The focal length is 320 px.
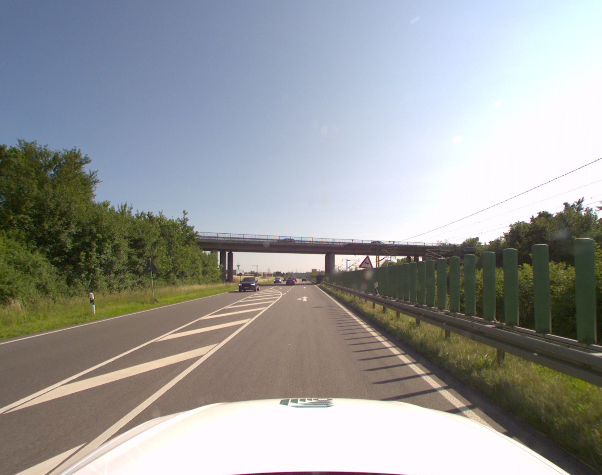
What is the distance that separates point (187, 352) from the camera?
6.41 meters

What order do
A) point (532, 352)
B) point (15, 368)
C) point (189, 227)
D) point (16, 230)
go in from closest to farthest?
point (532, 352), point (15, 368), point (16, 230), point (189, 227)

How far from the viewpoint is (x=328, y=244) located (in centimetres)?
6607

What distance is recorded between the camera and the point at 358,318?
11.4m

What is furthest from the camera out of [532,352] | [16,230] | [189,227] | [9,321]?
[189,227]

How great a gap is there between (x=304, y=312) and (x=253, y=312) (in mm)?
2207

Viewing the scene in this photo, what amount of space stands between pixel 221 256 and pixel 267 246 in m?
9.94

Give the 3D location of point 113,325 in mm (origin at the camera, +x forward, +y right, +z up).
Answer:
(10383, -6173, -2872)

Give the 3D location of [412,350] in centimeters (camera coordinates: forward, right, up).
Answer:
(635, 228, -226)

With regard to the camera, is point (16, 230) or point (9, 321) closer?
point (9, 321)

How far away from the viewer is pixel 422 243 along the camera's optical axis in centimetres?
7462

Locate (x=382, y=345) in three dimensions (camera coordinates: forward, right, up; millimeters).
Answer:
(6905, 1813, -2346)

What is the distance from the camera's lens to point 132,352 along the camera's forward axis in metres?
6.47

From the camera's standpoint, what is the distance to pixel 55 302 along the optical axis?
15469 mm

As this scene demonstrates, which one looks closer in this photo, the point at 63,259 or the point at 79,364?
the point at 79,364

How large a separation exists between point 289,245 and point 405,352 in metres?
57.5

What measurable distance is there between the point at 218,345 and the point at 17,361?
12.1 ft

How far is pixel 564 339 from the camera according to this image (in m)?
3.86

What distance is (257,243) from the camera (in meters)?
60.1

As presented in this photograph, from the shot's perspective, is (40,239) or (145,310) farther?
(40,239)

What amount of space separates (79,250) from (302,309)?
1374cm

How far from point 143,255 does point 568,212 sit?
5088 cm

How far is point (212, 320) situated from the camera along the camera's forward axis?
11166 mm
